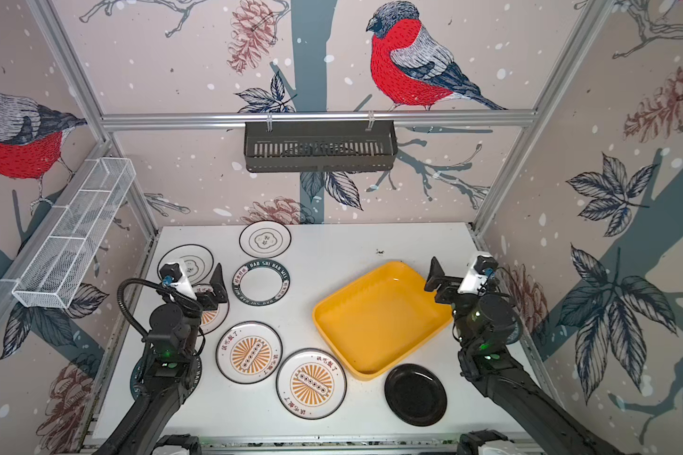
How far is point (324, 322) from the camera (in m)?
0.970
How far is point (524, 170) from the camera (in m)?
1.024
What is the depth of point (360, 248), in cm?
117.5
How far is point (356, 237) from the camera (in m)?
1.212
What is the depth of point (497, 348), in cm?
63.5
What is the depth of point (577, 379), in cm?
83.2
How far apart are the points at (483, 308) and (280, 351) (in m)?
0.515
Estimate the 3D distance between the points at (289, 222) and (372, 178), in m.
0.331
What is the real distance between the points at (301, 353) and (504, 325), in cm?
49.3
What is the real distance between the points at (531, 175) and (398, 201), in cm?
38.5
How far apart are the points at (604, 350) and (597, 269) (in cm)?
17.8
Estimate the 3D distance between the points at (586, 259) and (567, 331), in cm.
19.2
